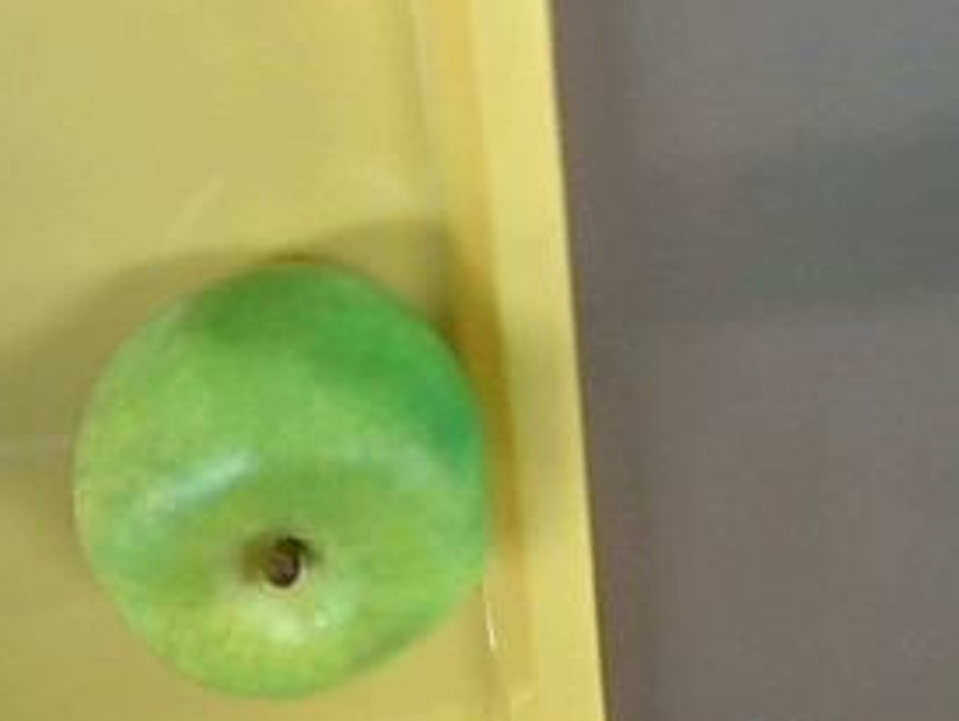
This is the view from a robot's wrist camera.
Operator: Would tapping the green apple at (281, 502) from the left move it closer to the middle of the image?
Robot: yes
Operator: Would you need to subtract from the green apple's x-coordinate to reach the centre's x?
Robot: no
